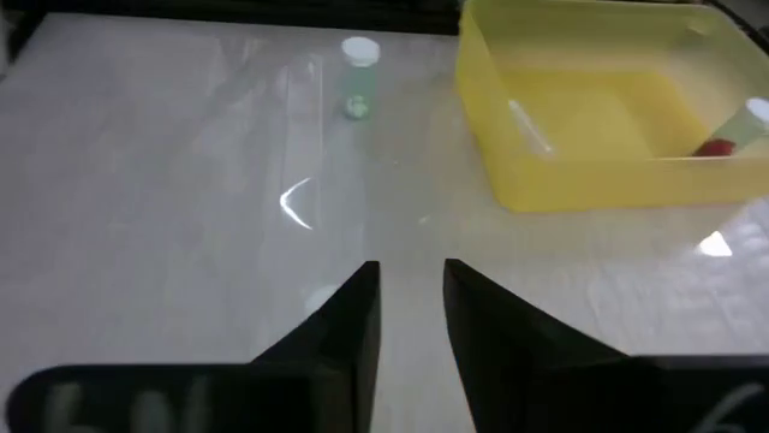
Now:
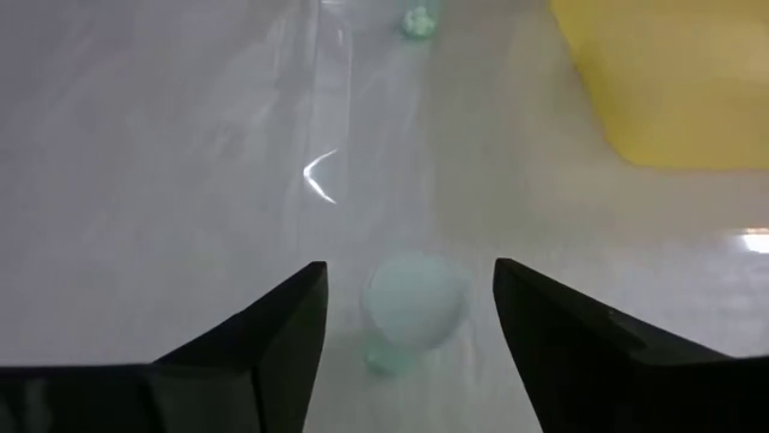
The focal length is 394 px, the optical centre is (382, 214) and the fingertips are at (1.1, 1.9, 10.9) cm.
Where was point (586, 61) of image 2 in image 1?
[484, 131]
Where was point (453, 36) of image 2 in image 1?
[383, 117]
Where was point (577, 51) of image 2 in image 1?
[477, 123]
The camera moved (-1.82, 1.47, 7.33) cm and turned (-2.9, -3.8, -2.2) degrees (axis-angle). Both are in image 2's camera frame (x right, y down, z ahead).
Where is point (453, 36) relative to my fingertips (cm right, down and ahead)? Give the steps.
In image 1: (383, 117)
Lens distortion: small
Without the rotation = (383, 117) rotated by (2.9, 3.8, 2.2) degrees = (414, 96)
Shift in y = 96 − 36 = 60 px
Pixels from centre = 96 − 214 = -118 px
Depth = (focal length × move down − pixels from centre × move ahead) ÷ shift = (394 × 1.47 − (-118) × 7.33) ÷ 60 = (579.18 − (-864.94)) ÷ 60 = 1444.12 ÷ 60 = 24.1 cm
Right of the camera = (x − centre x) × depth ÷ focal length = (453 − 382) × 24.1 ÷ 394 = 4.3 cm
Down from the camera = (y − centre y) × depth ÷ focal length = (36 − 214) × 24.1 ÷ 394 = -10.9 cm
Offset = (right, down, depth) − fingertips = (4.3, -10.9, 24.1) − (1.1, 1.9, 10.9) = (3.2, -12.8, 13.2) cm
Between the fingers? no
